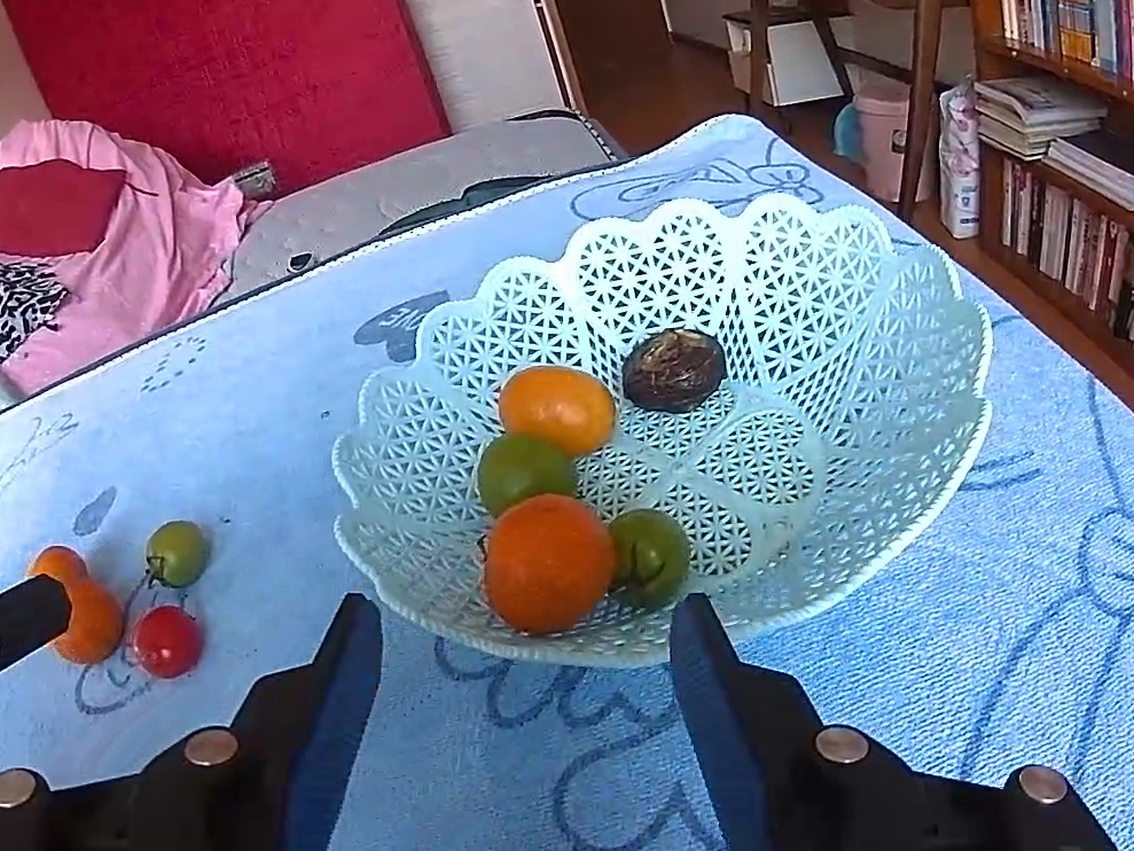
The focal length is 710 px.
<question>Which one is closer up, the pale lattice basket or the orange fruit @ (x=549, y=561)? Use a full sentence.</question>
<answer>In the depth comparison of the pale lattice basket and the orange fruit @ (x=549, y=561), the closer one is the orange fruit.</answer>
<question>Planning a pinch grasp: is the dark brown wrinkled fruit @ (x=677, y=369) narrower than the 3 inches finger gap?</question>
<answer>yes</answer>
